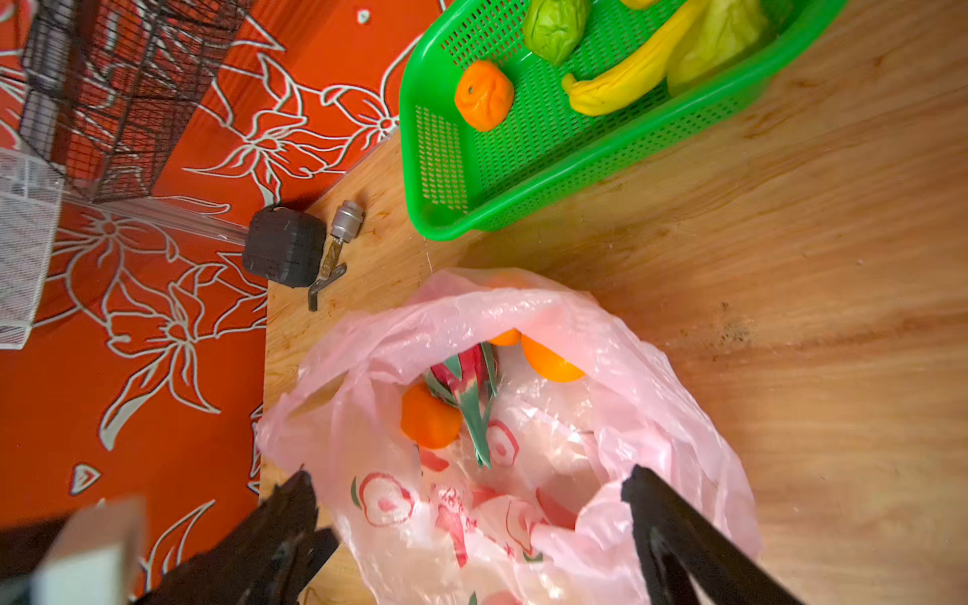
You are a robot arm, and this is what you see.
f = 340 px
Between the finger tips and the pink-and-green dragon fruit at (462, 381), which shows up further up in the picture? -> The pink-and-green dragon fruit at (462, 381).
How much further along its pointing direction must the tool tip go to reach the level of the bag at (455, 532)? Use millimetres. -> 128mm.
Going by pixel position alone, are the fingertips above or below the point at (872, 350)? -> Below.
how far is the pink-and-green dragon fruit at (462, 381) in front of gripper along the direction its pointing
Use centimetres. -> 21.0cm.
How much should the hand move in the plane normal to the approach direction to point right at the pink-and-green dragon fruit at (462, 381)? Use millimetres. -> Left by 8mm; down by 144mm.
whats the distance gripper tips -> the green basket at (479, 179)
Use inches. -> 16.2in.
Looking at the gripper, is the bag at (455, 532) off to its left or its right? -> Left.
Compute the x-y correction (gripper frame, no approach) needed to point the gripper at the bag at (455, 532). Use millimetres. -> Left by 14mm; down by 244mm.
